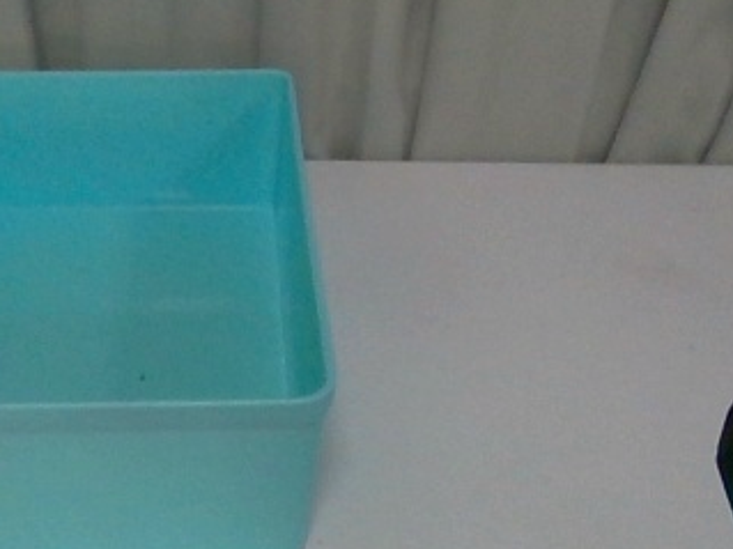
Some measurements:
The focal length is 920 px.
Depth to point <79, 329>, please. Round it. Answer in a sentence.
I'd say 51 cm.

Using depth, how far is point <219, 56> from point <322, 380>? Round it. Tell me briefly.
~35 cm

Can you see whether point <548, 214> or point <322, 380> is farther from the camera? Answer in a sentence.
That would be point <548, 214>.

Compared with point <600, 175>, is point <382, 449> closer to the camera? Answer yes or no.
Yes.

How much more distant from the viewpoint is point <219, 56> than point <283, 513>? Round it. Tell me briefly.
25 cm more distance.

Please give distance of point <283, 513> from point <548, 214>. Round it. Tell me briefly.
Roughly 37 cm.

